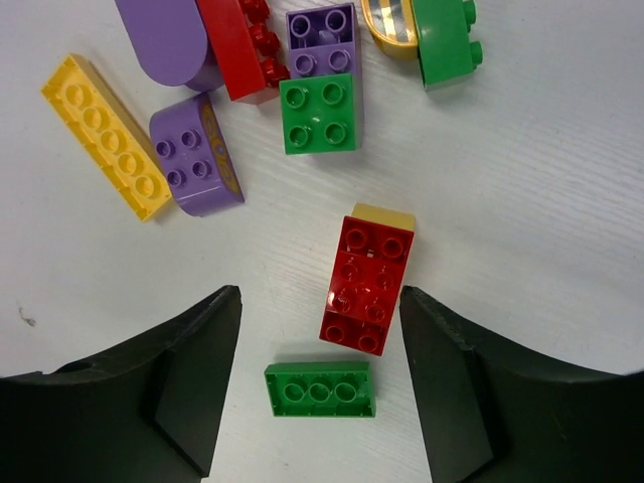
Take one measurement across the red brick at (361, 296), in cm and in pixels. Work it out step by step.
True span ≈ 6.1 cm
Opposite edges: (349, 346), (379, 223)
Apparent span = √((379 - 349)² + (346 - 223)²) = 127 px
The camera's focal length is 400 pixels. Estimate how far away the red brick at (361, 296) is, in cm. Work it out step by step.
Depth = focal length × true span / apparent span = 400 × 6.1 / 127 = 19.2 cm
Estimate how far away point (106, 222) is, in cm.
24.9
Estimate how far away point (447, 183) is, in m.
0.20
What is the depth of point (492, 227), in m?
0.20
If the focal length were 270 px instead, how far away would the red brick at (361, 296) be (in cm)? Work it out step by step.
Depth = focal length × true span / apparent span = 270 × 6.1 / 127 = 13.0 cm
